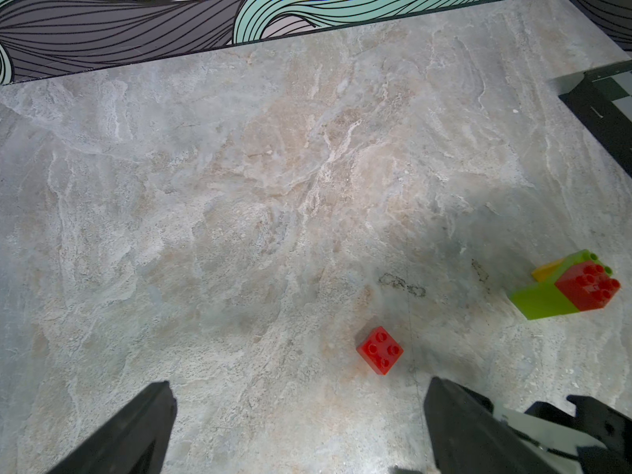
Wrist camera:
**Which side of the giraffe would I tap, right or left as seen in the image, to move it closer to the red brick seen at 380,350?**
right

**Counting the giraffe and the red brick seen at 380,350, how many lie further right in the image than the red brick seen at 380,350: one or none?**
one

